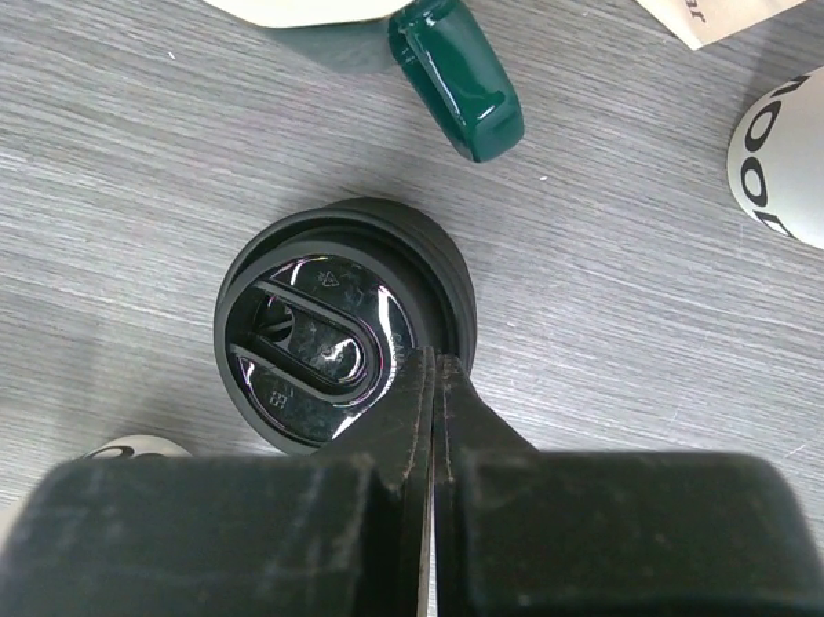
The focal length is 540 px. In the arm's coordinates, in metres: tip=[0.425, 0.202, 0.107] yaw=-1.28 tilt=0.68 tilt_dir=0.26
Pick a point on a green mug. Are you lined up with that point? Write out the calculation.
Green mug: pixel (433, 35)
Where the gripper would land if it went straight down: (432, 352)
Offset right in the picture ≈ -0.001 m
Offset up in the picture ≈ 0.082 m
Picture right, in the arm's axes = (cos(yaw), sin(yaw)) = (cos(-1.28), sin(-1.28)) = (0.287, -0.958)
Picture up, in the arm's axes = (-sin(yaw), cos(yaw)) = (0.958, 0.287)
Move = offset right · picture right + offset up · picture up = -0.001 · (0.287, -0.958) + 0.082 · (0.958, 0.287) = (0.078, 0.024) m
Goal = tip + move = (0.425, 0.202) + (0.078, 0.024) = (0.503, 0.226) m
Length of the move = √(0.078² + 0.024²) = 0.082 m
Lined up (within 0.02 m)? 0.082 ≥ 0.02, so no
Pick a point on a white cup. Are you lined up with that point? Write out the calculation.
White cup: pixel (806, 145)
Where the gripper would land if it went straight down: (432, 352)
Offset right in the picture ≈ 0.118 m
Offset up in the picture ≈ 0.064 m
Picture right, in the arm's axes = (cos(yaw), sin(yaw)) = (cos(-1.28), sin(-1.28)) = (0.287, -0.958)
Picture up, in the arm's axes = (-sin(yaw), cos(yaw)) = (0.958, 0.287)
Move = offset right · picture right + offset up · picture up = 0.118 · (0.287, -0.958) + 0.064 · (0.958, 0.287) = (0.095, -0.095) m
Goal = tip + move = (0.425, 0.202) + (0.095, -0.095) = (0.520, 0.107) m
Length of the move = √(0.095² + (-0.095)²) = 0.134 m
Lined up (within 0.02 m)? 0.134 ≥ 0.02, so no
